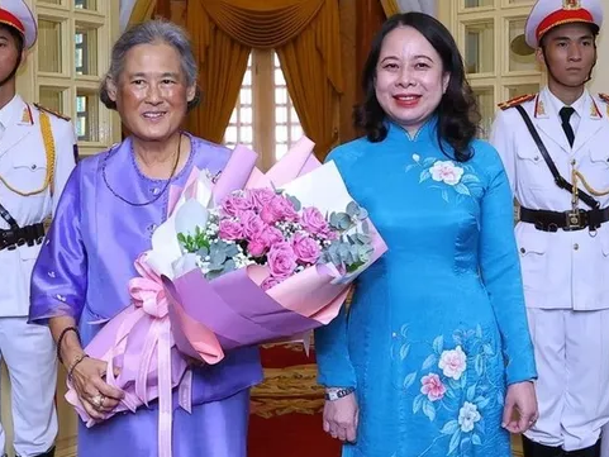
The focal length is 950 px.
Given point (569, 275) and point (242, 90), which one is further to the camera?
point (242, 90)

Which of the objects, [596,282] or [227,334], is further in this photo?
[596,282]

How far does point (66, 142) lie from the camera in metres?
3.39

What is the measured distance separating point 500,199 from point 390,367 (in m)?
0.44

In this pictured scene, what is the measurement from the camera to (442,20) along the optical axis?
4.48 m

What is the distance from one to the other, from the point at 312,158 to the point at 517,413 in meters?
0.74

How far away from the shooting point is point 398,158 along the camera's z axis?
205 centimetres

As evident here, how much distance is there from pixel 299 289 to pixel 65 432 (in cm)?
284

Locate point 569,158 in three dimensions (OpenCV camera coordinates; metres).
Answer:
(0.91, -0.24, 3.30)

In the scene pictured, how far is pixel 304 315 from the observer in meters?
1.62

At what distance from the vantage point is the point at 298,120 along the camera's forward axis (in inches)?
367

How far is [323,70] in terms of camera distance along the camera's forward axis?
8.58m

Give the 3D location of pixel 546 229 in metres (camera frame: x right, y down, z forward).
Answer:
(0.84, 0.00, 3.31)

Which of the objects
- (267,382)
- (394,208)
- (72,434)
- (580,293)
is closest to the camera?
(394,208)

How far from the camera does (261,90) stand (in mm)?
9248

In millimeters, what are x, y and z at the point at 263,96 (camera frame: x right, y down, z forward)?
(-393, -1278, 9256)

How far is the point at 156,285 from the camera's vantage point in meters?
1.77

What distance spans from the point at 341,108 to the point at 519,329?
6611 millimetres

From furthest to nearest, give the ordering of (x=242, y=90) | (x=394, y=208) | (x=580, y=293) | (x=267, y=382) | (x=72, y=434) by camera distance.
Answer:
(x=242, y=90) > (x=267, y=382) > (x=72, y=434) > (x=580, y=293) > (x=394, y=208)

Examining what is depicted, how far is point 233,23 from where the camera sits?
28.0 feet

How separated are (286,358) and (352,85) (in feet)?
9.87

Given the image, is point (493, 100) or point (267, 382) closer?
point (493, 100)

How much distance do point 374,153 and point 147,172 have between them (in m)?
0.49
